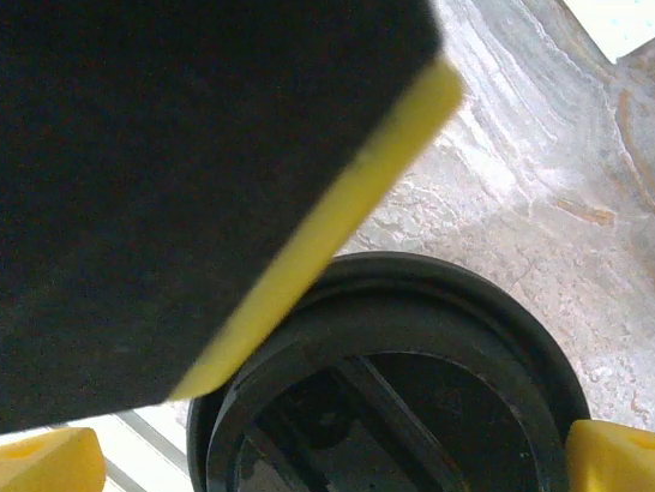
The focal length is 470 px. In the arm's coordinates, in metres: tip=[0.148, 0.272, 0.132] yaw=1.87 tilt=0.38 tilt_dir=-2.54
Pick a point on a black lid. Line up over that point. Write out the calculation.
Black lid: at (388, 437)
Spot straight below the gripper: (334, 446)
Offset right in the image ≈ 0.010 m
Offset up in the image ≈ 0.006 m
Image right, in the arm's axes = (cos(yaw), sin(yaw)) = (cos(1.87), sin(1.87)) = (-0.295, 0.956)
Image up, in the arm's axes = (-sin(yaw), cos(yaw)) = (-0.956, -0.295)
Move = offset right × image right + offset up × image up = 0.010 × (-0.295, 0.956) + 0.006 × (-0.956, -0.295) = (-0.009, 0.008) m
New position = tip + move = (0.148, 0.272) + (-0.009, 0.008) = (0.139, 0.280) m
Distance to move = √((-0.009)² + 0.008²) = 0.012 m
Lined up to begin with (within 0.02 m)? 0.012 < 0.02, so yes
